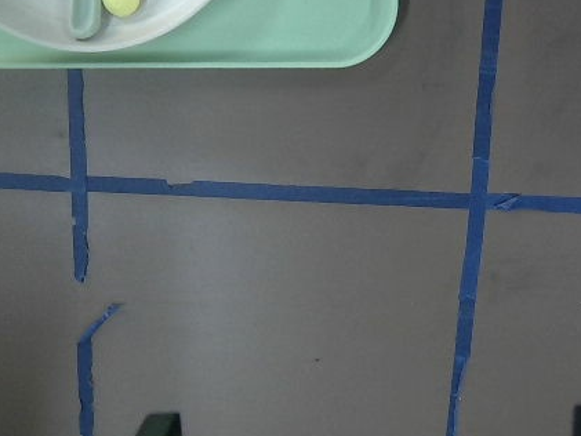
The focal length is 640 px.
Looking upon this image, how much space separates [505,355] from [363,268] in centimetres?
10.7

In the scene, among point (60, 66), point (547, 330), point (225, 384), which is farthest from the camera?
point (225, 384)

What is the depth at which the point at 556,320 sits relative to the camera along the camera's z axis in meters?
0.39

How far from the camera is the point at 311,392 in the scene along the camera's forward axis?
1.375 ft

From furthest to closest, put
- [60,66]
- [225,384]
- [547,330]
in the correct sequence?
1. [225,384]
2. [547,330]
3. [60,66]

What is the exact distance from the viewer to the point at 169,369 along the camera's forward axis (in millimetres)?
424

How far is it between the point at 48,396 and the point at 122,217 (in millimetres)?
135

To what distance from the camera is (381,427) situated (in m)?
0.42

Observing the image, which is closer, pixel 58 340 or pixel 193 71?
pixel 193 71

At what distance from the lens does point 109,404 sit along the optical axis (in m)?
0.43

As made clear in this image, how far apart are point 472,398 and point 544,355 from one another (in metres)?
0.05

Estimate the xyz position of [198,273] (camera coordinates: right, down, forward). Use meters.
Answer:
(-0.058, 0.035, 0.406)

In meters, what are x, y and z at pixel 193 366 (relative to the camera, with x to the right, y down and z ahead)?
(-0.062, 0.096, 0.422)

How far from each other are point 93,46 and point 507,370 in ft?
1.05

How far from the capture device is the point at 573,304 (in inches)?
15.32

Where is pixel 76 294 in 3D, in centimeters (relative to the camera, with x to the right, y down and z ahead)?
(-13.5, 4.8, 41.7)

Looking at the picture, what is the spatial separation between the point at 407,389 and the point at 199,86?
9.08 inches

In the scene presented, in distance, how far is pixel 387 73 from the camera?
36.5 cm

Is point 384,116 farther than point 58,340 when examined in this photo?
No

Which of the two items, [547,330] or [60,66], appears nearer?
[60,66]

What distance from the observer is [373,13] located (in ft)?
1.16

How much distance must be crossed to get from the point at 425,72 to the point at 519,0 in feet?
0.21

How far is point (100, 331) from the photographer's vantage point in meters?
0.42
